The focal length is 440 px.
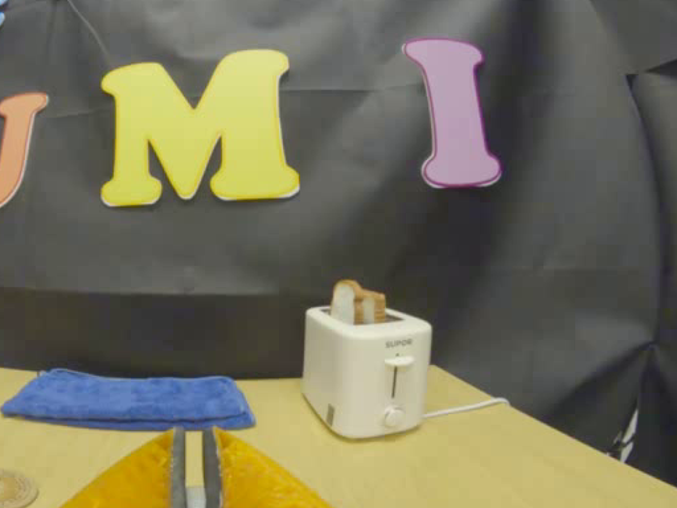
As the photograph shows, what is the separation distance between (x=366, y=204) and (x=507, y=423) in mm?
445

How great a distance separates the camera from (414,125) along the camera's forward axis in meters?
0.720

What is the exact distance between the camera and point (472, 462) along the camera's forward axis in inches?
17.65

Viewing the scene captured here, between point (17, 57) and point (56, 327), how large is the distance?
2.217ft

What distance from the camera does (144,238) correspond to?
2.284 ft

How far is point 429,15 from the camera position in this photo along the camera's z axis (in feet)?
2.352

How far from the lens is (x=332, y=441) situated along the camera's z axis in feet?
1.713

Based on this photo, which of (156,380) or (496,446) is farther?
(156,380)

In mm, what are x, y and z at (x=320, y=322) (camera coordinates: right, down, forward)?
(-23, 108, 617)

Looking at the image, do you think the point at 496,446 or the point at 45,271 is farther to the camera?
the point at 45,271

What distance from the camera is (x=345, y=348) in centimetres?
51.4

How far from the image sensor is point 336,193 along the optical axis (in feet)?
2.362

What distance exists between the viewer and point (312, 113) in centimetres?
71.8

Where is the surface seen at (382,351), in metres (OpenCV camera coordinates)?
(0.057, 0.125, 0.501)

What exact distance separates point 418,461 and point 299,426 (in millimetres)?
188

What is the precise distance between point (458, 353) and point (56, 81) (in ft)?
3.197

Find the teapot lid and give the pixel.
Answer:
[191,503]

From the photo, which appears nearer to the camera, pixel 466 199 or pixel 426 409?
pixel 426 409
